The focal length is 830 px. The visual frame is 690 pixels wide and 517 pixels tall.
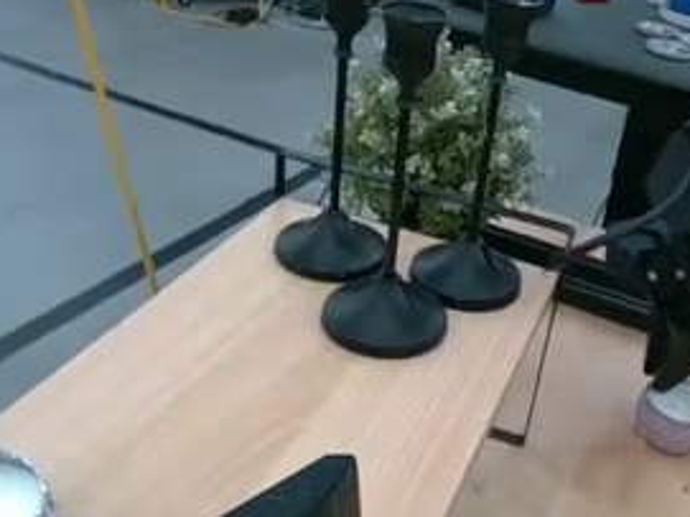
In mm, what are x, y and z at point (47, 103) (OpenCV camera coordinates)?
(-1078, -566, 3401)

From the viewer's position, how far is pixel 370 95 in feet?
2.232

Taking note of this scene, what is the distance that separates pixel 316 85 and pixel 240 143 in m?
0.712

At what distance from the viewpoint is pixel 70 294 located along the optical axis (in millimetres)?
2305

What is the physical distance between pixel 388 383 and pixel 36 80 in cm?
348.6

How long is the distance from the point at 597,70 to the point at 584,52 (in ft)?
0.108

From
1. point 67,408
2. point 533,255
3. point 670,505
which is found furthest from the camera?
point 533,255

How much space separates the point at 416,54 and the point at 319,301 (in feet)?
0.515

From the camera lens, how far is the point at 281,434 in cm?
37.4

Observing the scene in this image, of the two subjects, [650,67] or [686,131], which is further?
[650,67]

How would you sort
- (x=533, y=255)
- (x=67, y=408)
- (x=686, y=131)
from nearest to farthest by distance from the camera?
(x=67, y=408) → (x=686, y=131) → (x=533, y=255)

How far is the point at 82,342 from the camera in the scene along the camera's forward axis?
2.129 m

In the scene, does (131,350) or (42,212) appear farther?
(42,212)

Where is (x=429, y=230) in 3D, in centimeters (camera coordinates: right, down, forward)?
(6.8, -2.2, 66.2)

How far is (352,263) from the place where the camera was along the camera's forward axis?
493mm

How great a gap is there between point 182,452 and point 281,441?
4.1cm

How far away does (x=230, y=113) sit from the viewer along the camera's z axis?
11.347 ft

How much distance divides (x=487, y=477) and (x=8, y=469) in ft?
1.107

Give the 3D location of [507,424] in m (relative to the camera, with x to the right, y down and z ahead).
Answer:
(0.123, 0.125, 0.606)

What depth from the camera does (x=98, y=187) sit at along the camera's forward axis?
2855mm

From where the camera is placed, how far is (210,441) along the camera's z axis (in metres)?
0.366

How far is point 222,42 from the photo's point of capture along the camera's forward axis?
4.226 meters

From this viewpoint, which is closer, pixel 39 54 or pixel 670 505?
pixel 670 505
